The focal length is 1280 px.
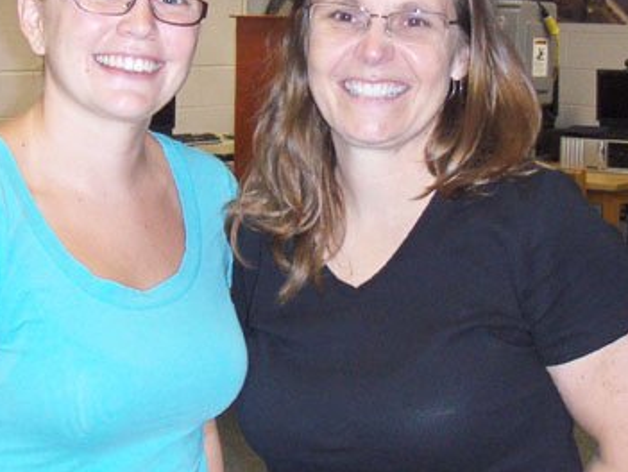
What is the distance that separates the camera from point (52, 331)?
1.42m

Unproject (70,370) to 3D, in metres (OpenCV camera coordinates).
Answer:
(-0.27, 0.15, 1.41)

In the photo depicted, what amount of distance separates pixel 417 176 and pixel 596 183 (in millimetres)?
5377

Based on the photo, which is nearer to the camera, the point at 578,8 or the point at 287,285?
the point at 287,285

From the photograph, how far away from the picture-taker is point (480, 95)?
169cm

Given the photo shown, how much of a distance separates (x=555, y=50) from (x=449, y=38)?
5.25m

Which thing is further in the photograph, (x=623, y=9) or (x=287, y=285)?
(x=623, y=9)

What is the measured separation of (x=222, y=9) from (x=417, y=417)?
20.1 feet

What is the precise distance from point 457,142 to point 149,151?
42cm

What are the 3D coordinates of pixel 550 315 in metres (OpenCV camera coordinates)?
(0.28, 0.09, 1.52)

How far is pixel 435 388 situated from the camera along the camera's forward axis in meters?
1.50

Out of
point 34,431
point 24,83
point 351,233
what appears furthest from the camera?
point 24,83

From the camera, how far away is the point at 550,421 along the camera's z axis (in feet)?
5.14

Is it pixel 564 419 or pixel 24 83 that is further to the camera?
pixel 24 83

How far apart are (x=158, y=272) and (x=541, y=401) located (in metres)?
0.49

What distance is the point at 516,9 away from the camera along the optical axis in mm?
6199

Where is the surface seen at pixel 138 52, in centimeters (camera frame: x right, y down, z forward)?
(-21, -22, 153)

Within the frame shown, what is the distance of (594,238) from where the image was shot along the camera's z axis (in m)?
1.52

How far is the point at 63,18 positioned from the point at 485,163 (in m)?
0.56

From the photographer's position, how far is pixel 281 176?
69.8 inches

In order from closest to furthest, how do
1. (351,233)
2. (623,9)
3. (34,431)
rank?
(34,431)
(351,233)
(623,9)

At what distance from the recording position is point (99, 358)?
56.6 inches

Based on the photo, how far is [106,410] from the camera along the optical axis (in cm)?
144
